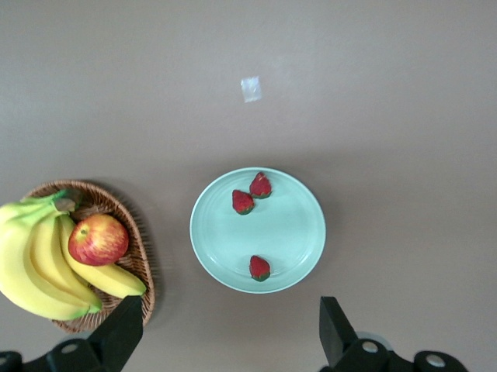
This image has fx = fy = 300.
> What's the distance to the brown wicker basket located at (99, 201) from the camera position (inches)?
Approximately 17.9 in.
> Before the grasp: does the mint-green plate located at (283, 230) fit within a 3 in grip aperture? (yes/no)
No.
